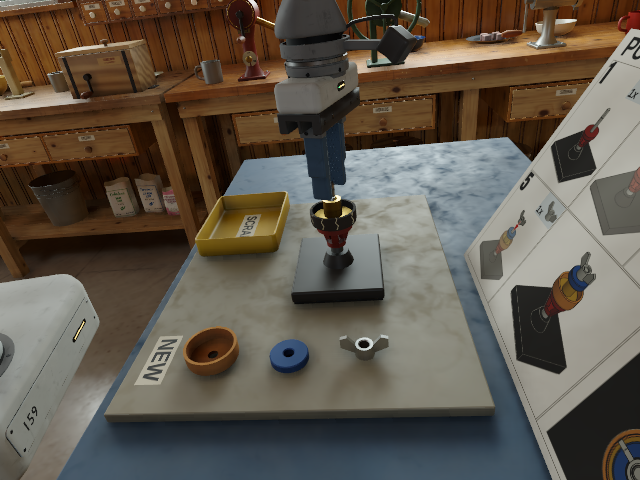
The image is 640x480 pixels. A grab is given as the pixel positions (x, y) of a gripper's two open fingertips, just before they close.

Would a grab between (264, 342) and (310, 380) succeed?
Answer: Yes

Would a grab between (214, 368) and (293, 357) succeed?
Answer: No

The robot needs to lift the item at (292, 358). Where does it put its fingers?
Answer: [[260, 365], [318, 351]]

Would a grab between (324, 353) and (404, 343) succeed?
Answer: Yes

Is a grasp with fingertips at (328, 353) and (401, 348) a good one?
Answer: Yes

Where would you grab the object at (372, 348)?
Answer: [[363, 336], [365, 364]]

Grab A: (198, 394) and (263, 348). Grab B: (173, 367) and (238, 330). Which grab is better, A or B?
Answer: B

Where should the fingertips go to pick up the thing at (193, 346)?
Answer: [[176, 368], [248, 341]]

